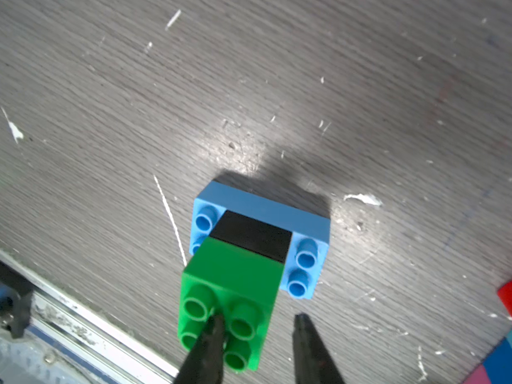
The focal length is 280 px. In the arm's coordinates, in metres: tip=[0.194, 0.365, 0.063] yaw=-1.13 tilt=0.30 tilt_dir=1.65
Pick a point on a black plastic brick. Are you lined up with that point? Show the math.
Black plastic brick: pixel (252, 238)
Spot straight below the gripper: (266, 326)
Offset right in the image: about -0.012 m
Offset up in the image: about 0.018 m
Image right, in the arm's axes = (cos(yaw), sin(yaw)) = (cos(-1.13), sin(-1.13)) = (0.427, -0.904)
Image up, in the arm's axes = (-sin(yaw), cos(yaw)) = (0.904, 0.427)
Move = offset right * image right + offset up * image up = -0.012 * (0.427, -0.904) + 0.018 * (0.904, 0.427) = (0.011, 0.019) m
New position = tip + move = (0.194, 0.365) + (0.011, 0.019) = (0.205, 0.384) m
Distance to move = sqrt(0.011^2 + 0.019^2) = 0.022 m
Lined up (within 0.02 m)? 0.022 >= 0.02, so no
